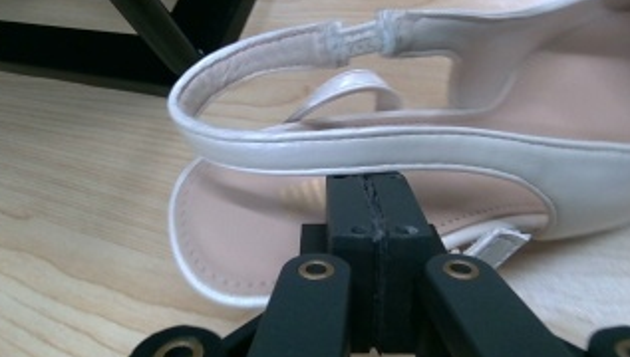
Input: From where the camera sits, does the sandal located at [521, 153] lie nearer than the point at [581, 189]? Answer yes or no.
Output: yes
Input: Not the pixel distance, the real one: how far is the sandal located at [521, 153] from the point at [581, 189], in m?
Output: 0.037 metres
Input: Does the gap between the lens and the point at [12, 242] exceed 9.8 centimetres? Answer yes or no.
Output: yes
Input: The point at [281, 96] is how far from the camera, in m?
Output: 0.209 metres
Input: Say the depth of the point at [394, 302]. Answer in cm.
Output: 8.0 centimetres
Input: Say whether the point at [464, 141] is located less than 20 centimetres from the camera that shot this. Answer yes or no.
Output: yes
